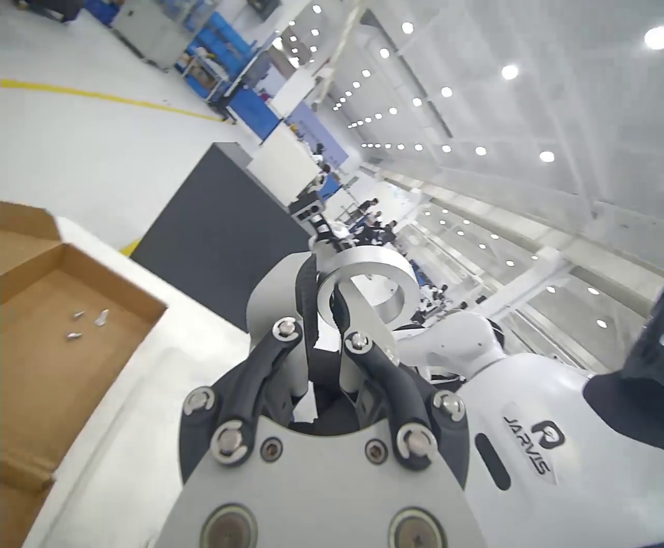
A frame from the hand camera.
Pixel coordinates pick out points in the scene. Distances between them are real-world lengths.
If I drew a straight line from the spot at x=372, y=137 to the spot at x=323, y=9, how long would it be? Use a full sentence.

The straight-line distance between the spot at x=372, y=137 and the spot at x=323, y=9 is 10 ft.

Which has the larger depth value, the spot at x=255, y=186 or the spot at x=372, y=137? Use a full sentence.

Comparing the spot at x=372, y=137 and the spot at x=255, y=186, the more distant object is the spot at x=372, y=137.

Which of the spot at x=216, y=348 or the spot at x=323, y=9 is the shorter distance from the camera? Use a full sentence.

Of the spot at x=216, y=348 and the spot at x=323, y=9, the one in front from the camera's view is the spot at x=216, y=348.

